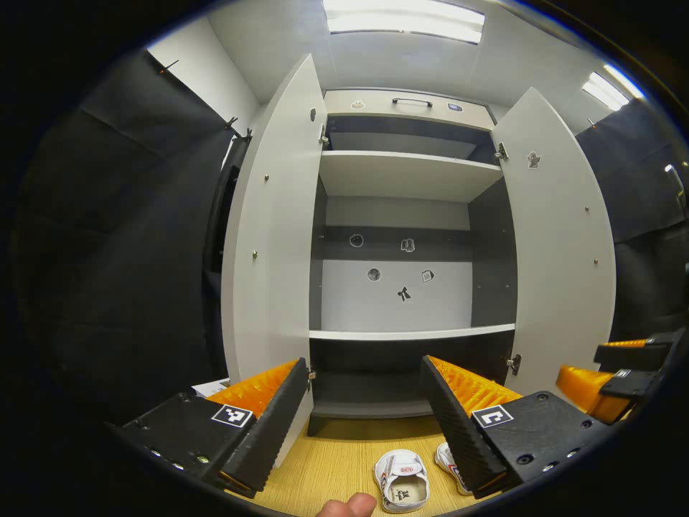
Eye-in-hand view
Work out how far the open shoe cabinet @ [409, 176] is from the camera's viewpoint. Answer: approximately 55.0 cm
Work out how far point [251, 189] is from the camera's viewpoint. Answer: approximately 19.6 cm
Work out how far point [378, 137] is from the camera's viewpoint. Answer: approximately 58.6 cm
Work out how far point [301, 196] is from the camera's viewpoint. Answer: approximately 36.7 cm
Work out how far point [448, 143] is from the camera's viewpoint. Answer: approximately 56.5 cm
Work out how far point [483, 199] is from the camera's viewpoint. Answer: approximately 56.7 cm
